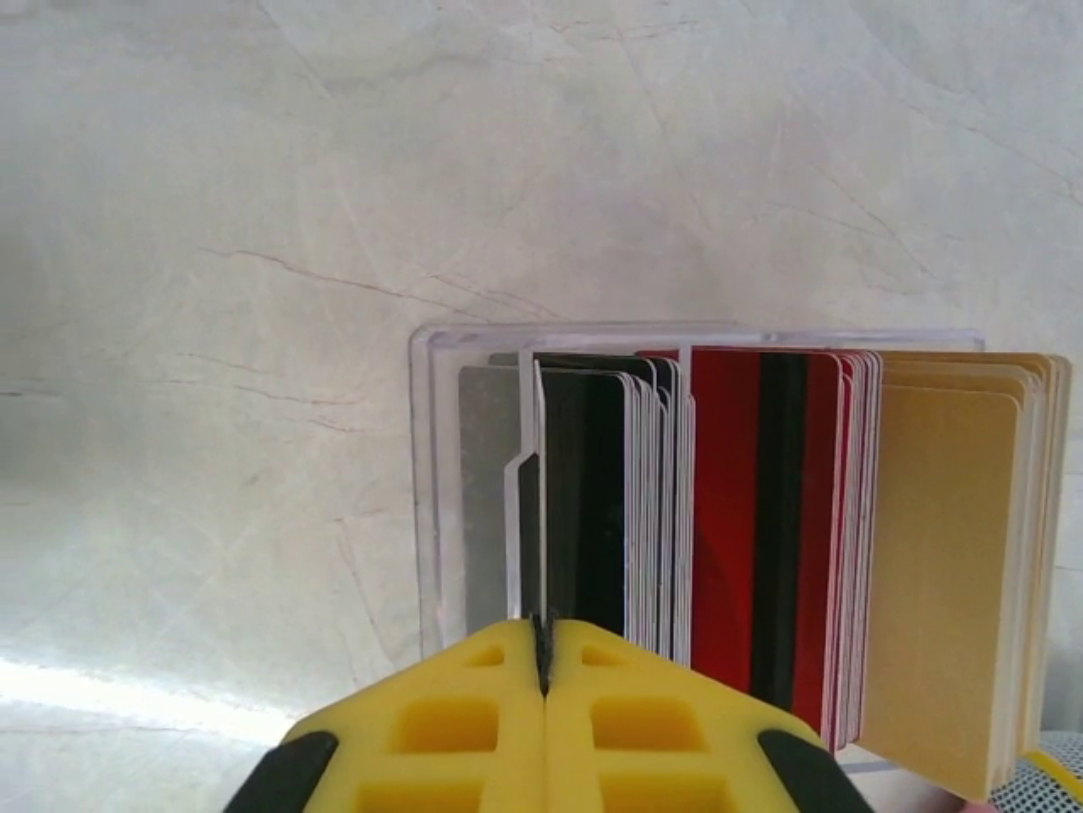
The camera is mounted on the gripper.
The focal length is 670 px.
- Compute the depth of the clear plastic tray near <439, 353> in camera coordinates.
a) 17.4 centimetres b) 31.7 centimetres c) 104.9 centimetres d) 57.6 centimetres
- a
